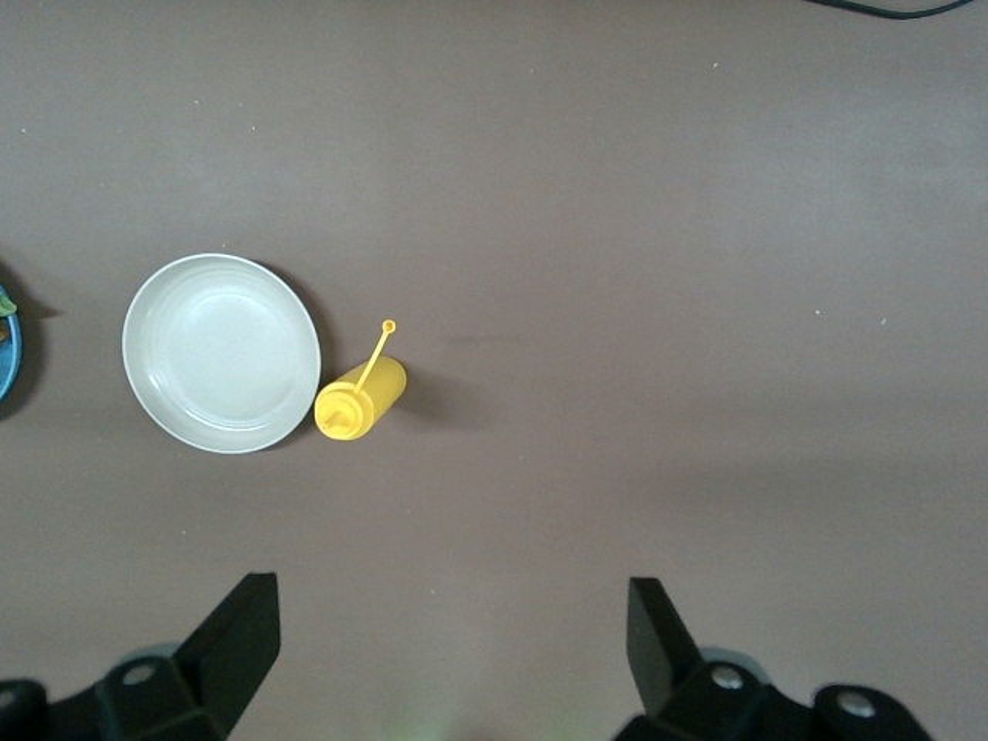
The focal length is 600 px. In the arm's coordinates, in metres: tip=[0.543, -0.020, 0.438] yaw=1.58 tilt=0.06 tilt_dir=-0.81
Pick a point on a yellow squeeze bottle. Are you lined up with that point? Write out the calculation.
Yellow squeeze bottle: pixel (351, 405)
Spot straight below the gripper: (503, 363)
Gap right in the picture ≈ -0.111 m
Gap up in the picture ≈ -0.010 m
Picture right, in the arm's axes = (cos(yaw), sin(yaw)) = (cos(1.58), sin(1.58)) = (-0.009, 1.000)
Picture up, in the arm's axes = (-sin(yaw), cos(yaw)) = (-1.000, -0.009)
Move = gap right · picture right + gap up · picture up = -0.111 · (-0.009, 1.000) + (-0.010) · (-1.000, -0.009) = (0.011, -0.111) m
Target = tip + move = (0.543, -0.020) + (0.011, -0.111) = (0.554, -0.131) m
Length of the move = √(0.011² + (-0.111)²) = 0.112 m
Lined up (within 0.02 m)? 0.112 ≥ 0.02, so no
